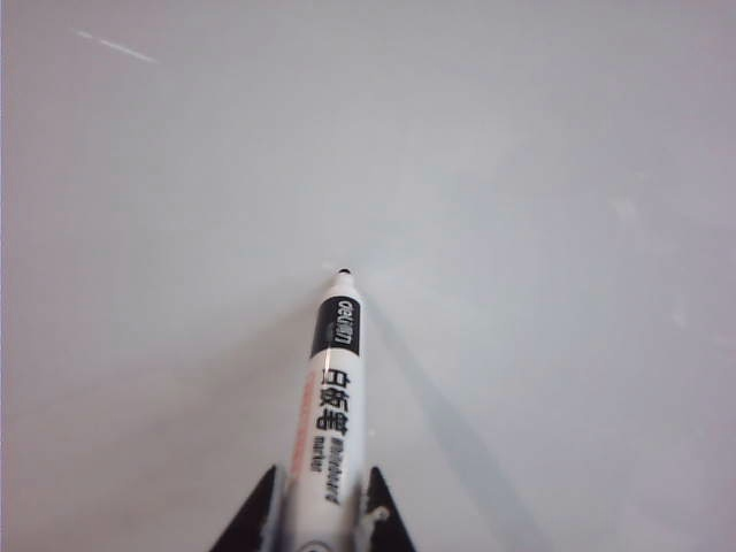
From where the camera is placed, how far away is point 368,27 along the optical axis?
189 millimetres

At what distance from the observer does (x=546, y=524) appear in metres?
0.177

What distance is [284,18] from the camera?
19.5cm
